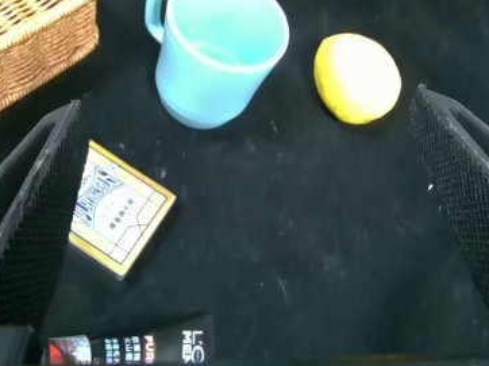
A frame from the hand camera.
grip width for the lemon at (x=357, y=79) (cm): 6.6
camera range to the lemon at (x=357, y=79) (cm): 34.5
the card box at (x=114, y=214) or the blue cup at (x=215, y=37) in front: card box
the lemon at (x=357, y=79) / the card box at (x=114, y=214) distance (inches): 8.3
